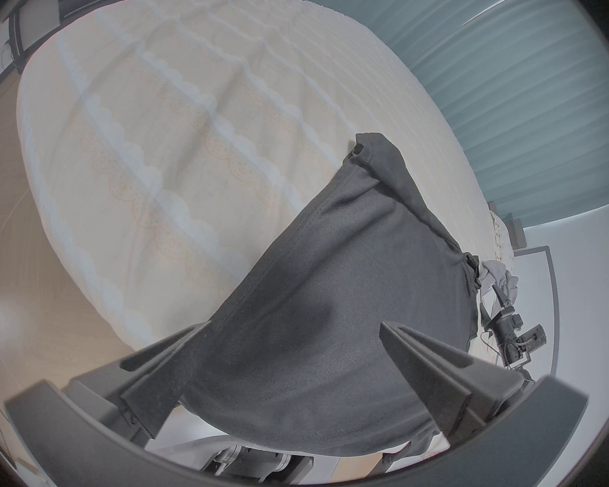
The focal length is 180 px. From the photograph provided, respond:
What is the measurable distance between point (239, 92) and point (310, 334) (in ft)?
0.76

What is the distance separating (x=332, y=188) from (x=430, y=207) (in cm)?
25.2

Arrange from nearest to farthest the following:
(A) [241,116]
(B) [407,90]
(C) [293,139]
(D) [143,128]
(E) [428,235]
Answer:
1. (D) [143,128]
2. (A) [241,116]
3. (C) [293,139]
4. (E) [428,235]
5. (B) [407,90]

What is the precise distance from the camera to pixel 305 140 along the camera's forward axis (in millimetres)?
172

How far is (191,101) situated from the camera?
0.373ft

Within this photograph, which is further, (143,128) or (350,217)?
(350,217)

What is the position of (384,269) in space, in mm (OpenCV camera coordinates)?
(89, 29, 194)

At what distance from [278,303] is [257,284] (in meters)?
0.02

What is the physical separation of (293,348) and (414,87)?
3.308ft

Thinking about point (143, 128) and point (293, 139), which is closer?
point (143, 128)

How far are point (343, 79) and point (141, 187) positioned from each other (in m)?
0.34

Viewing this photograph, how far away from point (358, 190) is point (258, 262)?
129mm

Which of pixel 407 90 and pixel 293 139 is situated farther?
pixel 407 90

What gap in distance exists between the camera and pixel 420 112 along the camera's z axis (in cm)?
46.2

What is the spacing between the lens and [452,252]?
320 millimetres

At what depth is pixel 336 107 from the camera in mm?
211

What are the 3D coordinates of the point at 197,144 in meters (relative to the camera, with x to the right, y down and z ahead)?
(-0.083, -0.077, 0.117)

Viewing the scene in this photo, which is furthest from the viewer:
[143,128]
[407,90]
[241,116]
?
[407,90]

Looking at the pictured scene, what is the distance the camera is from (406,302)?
0.684 ft

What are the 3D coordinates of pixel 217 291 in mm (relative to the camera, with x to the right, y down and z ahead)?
(-59, 33, 114)

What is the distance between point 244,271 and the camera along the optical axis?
0.410 ft

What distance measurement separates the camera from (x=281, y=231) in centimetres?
14.3

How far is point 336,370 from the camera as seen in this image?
0.461 feet
